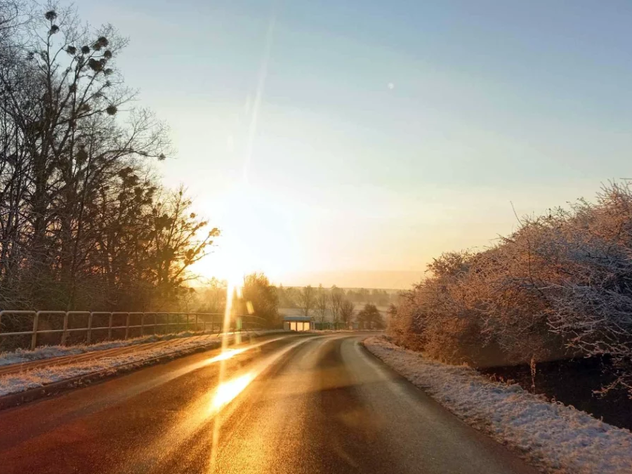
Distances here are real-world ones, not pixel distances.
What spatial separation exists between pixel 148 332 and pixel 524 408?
76.6 feet

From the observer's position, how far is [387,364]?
17873 millimetres

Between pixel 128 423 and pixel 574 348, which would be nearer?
pixel 128 423

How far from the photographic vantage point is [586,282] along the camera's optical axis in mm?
7322

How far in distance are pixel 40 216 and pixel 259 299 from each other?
1968 inches

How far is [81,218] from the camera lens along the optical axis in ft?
70.8

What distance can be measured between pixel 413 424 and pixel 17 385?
646cm

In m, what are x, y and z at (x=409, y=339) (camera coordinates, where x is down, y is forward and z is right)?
(5.06, 25.15, 4.62)

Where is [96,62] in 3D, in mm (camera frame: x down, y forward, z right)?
(-7243, 20962, -9098)

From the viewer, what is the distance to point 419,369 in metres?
14.4

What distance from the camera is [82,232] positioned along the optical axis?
22260 millimetres

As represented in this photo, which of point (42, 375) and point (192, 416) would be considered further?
point (42, 375)

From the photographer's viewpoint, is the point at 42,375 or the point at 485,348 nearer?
the point at 42,375

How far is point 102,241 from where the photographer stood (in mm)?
25147

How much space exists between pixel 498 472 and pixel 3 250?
540 inches

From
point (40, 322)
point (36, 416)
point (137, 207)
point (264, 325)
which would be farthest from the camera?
point (264, 325)

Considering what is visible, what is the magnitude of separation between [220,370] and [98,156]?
1343 cm

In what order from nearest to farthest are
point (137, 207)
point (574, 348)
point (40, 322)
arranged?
point (574, 348) < point (40, 322) < point (137, 207)

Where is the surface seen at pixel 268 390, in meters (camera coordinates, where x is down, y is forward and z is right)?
(3.21, 10.60, -0.99)

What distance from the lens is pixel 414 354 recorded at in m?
21.7

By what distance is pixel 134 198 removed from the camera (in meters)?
25.7

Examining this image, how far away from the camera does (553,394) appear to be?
928 centimetres

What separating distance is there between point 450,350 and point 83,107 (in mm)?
17607
